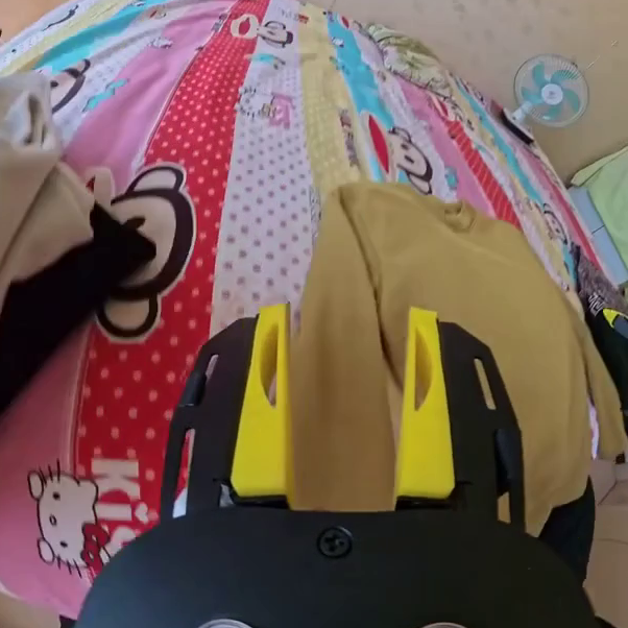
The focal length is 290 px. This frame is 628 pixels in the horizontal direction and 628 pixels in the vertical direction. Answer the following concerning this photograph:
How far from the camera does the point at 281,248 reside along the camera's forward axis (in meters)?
0.35

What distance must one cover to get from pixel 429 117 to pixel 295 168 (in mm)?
603

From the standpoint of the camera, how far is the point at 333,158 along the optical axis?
0.47 meters

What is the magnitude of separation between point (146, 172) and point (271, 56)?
1.732 ft

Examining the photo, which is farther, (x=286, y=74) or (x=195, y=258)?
(x=286, y=74)

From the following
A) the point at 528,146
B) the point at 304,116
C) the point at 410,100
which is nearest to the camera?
the point at 304,116

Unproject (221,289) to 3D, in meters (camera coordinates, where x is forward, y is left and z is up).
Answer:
(0.309, 0.099, 0.026)

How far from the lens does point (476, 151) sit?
747 mm

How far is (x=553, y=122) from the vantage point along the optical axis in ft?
3.24

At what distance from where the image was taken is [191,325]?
0.28 m

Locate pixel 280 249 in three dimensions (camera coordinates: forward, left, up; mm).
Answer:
(352, 42, 77)

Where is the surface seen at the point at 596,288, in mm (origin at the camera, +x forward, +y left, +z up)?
(669, -903, 85)

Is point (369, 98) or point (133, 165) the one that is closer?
point (133, 165)

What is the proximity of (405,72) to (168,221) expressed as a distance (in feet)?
3.46

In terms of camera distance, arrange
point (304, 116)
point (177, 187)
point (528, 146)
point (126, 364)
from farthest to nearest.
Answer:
point (528, 146)
point (304, 116)
point (177, 187)
point (126, 364)

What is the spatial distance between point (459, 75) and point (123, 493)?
6.335ft

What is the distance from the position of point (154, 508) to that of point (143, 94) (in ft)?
1.96

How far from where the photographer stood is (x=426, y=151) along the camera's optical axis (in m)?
0.61

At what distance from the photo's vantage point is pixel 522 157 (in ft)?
3.15

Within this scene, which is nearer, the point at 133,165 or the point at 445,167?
the point at 133,165

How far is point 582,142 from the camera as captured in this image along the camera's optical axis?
1300 millimetres

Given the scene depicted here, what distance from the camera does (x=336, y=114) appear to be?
0.54 meters

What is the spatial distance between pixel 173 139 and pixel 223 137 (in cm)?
7.7
